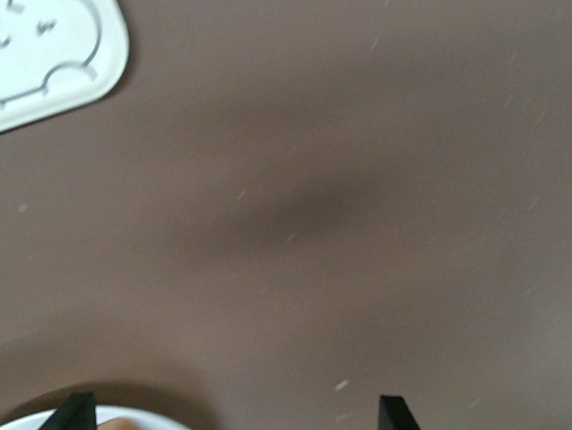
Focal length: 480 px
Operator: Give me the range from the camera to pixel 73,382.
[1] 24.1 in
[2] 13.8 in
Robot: 2
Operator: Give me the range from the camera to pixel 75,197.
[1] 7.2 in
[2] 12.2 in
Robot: 2
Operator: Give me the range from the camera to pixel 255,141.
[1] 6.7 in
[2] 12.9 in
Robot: 2
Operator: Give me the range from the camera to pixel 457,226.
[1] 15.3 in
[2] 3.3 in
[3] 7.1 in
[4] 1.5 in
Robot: 1
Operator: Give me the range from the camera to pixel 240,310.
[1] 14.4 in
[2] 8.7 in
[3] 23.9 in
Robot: 1
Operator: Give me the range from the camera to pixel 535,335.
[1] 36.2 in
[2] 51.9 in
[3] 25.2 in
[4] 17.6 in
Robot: 4
